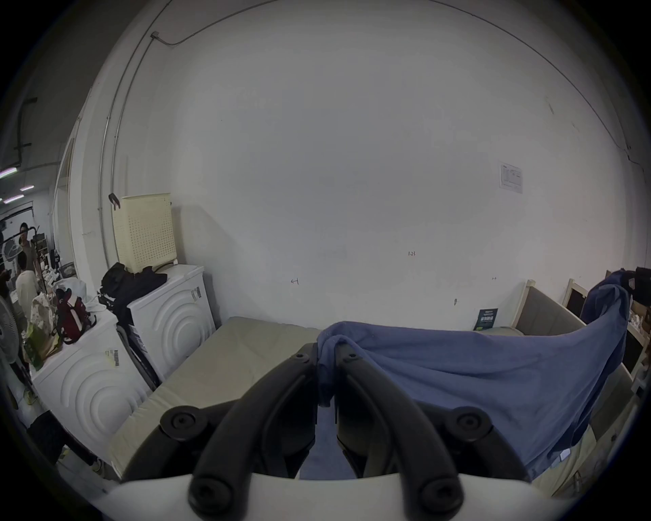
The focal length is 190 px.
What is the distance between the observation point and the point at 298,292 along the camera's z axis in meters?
1.113

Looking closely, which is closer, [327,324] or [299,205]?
[299,205]

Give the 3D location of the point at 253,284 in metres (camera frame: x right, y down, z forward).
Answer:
(-0.453, 0.145, 1.152)

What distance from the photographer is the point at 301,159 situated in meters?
0.915

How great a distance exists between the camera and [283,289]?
1126 mm

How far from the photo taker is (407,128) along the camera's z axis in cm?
78.3

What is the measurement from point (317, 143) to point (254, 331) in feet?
3.557

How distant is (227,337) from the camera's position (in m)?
0.930

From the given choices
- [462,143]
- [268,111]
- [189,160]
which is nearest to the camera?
[462,143]

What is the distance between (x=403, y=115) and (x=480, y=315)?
1296 millimetres

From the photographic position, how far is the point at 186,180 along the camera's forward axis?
1.047 m

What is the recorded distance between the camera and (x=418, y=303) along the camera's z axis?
40.14 inches

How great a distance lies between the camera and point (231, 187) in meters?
1.011

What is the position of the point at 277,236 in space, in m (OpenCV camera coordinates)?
(-0.268, -0.138, 1.047)

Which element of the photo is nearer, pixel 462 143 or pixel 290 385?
pixel 290 385

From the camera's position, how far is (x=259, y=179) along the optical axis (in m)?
0.975

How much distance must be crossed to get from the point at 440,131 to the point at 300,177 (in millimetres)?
808

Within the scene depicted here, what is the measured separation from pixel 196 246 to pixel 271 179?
729mm

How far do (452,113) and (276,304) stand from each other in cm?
155.6

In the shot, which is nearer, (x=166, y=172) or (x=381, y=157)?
(x=381, y=157)

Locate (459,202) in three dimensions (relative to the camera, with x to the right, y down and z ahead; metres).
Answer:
(0.718, -0.316, 0.841)

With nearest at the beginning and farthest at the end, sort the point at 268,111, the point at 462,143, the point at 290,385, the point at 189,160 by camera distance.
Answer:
the point at 290,385, the point at 462,143, the point at 268,111, the point at 189,160

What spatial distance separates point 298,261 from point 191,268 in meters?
0.695
